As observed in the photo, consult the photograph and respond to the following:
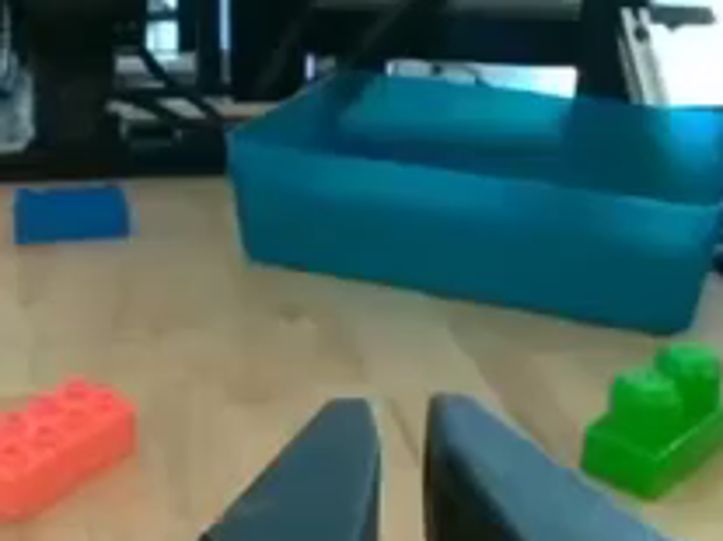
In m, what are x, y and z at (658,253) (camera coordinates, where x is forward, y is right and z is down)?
(0.526, 0.134, -0.008)

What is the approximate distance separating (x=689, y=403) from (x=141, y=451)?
21.0 centimetres

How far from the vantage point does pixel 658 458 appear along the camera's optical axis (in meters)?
0.416

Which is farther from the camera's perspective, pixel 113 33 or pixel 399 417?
pixel 113 33

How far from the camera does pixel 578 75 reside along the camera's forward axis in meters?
0.794

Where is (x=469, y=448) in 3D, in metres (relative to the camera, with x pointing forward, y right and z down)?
(0.092, 0.009, 0.014)

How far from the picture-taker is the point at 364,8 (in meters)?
0.955

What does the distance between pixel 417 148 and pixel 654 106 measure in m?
0.148

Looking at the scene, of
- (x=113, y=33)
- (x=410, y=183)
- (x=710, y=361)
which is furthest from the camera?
(x=113, y=33)

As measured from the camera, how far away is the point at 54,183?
71.8cm

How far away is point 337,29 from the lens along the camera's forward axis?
95.1cm

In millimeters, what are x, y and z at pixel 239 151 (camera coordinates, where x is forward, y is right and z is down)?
(580, -64, -61)

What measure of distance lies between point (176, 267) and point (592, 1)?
35.6cm

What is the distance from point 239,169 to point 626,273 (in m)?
0.200

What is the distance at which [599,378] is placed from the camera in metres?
0.505

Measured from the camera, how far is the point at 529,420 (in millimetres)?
465

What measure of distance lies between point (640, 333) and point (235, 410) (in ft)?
0.673

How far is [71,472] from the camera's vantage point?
404mm

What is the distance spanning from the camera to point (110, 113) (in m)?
0.734

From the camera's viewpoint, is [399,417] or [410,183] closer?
[399,417]

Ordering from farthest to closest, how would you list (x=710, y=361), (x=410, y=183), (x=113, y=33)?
1. (x=113, y=33)
2. (x=410, y=183)
3. (x=710, y=361)

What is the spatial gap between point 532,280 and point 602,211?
0.051 m
